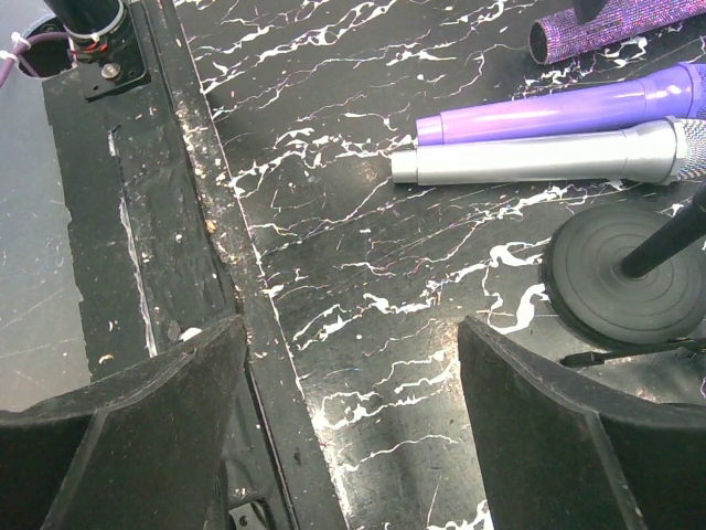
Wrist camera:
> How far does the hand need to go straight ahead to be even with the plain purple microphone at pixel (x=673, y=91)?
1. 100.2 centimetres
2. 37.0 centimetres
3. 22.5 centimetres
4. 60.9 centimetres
3
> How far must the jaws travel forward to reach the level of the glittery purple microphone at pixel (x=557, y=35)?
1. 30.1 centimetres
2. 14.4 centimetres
1
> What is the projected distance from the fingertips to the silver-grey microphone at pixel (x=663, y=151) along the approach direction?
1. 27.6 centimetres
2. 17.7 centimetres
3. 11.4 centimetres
2
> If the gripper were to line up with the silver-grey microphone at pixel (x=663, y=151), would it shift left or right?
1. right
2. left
1
